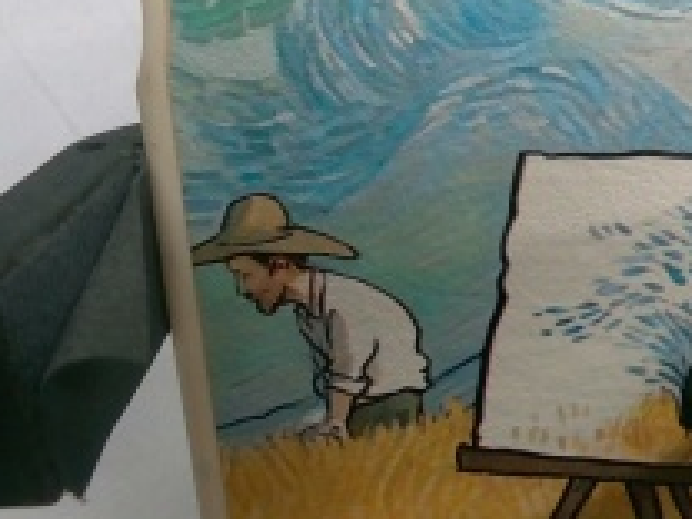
Query: From the camera, how far is the phone case seen at (500, 144)? Tell me briefly.
Result: Roughly 2.9 inches from the viewpoint.
Query: What distance is the spot at pixel (48, 327) from the camera at? Tell me briefly.
Result: Around 2.9 inches.
Query: Is the spot at pixel (530, 191) in excess of 2 inches from the lens?
Result: yes
Query: Depth of the spot at pixel (61, 267) from the viewer? Tell me briefly.
Result: 2.9 inches from the camera.
Query: depth from camera for the spot at pixel (640, 500)
Tell me briefly.
Result: Looks like 3.3 inches.
Query: Tell me the distance from the viewpoint to the spot at pixel (191, 331). Tell me briefly.
Result: I'd say 3.3 inches.
Query: What is the distance between the camera and the spot at pixel (474, 364)? Tell me briefly.
Result: Roughly 3.2 inches from the viewpoint.
